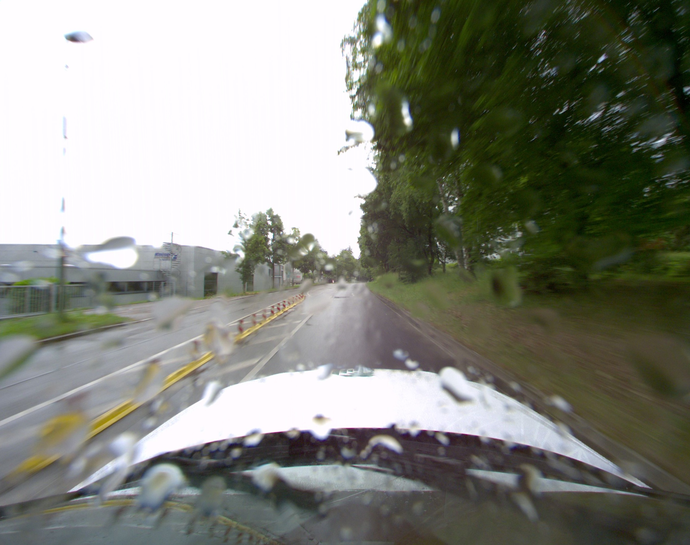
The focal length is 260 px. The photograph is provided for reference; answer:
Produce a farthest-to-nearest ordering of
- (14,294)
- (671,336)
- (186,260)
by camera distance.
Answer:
(186,260), (14,294), (671,336)

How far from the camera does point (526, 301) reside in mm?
7426

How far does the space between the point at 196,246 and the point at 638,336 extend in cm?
3102

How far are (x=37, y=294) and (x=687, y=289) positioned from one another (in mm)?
28410

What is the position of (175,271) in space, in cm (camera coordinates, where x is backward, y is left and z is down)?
(-2662, 1801, 9)

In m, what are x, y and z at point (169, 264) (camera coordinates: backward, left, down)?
(-25.61, 17.85, -0.61)

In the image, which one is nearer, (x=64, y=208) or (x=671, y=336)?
(x=671, y=336)

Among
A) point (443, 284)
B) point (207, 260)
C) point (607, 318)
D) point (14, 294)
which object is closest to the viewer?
point (607, 318)

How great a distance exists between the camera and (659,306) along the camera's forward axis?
5.03m

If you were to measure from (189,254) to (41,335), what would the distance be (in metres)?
22.5

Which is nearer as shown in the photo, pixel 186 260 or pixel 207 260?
pixel 186 260

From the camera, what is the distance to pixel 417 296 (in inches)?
536

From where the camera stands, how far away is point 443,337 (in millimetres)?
5947

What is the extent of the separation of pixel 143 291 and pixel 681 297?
104 ft

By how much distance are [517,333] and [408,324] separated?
319cm

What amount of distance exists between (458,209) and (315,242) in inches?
1677

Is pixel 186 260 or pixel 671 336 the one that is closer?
pixel 671 336

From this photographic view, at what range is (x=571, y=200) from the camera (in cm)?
478

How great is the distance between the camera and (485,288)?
36.3ft

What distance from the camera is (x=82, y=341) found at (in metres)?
6.61

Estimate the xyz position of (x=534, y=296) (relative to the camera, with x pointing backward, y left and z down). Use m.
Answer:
(-8.04, -5.76, 0.80)

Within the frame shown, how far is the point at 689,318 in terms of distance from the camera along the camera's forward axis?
13.6 feet

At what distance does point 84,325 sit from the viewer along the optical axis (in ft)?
24.3
